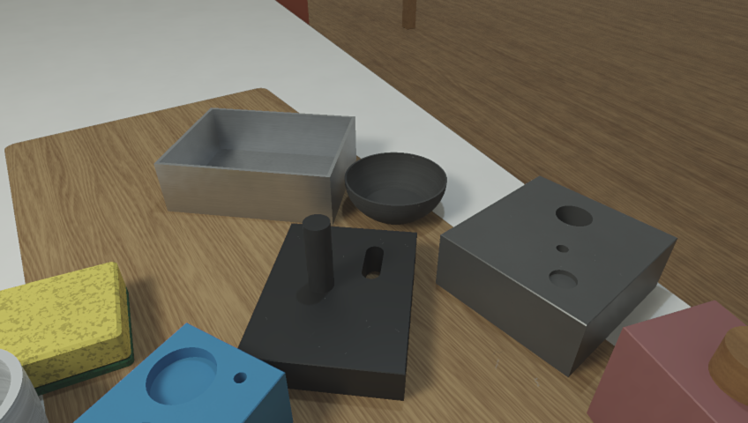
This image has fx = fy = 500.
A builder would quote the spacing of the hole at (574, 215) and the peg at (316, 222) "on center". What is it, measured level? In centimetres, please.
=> 17.5
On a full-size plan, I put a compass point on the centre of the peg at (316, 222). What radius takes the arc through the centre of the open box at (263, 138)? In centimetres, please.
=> 16.9
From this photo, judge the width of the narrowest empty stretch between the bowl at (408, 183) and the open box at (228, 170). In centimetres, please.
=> 0.5
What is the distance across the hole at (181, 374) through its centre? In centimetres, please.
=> 3.2
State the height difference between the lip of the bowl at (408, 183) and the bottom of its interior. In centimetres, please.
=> 2.8
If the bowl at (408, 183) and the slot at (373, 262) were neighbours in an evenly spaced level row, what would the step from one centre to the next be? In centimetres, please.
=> 9.7
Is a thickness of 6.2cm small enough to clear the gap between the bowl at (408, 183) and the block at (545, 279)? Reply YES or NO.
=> NO
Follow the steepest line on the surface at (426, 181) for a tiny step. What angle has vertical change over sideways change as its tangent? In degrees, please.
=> 58
